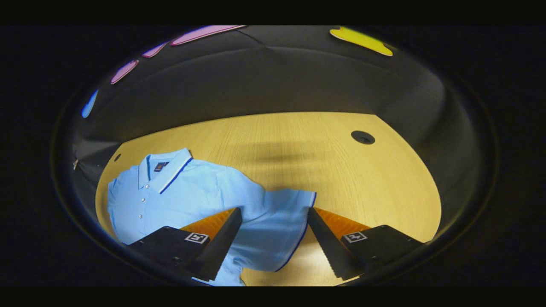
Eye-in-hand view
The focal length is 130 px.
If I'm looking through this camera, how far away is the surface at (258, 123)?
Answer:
~30.7 cm
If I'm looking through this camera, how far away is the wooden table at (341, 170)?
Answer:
~19.7 cm
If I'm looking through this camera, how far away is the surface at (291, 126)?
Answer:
~28.5 cm
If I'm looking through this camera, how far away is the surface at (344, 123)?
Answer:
~29.7 cm
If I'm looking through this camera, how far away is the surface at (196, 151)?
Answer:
~25.7 cm
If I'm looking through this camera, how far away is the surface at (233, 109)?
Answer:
~32.0 cm
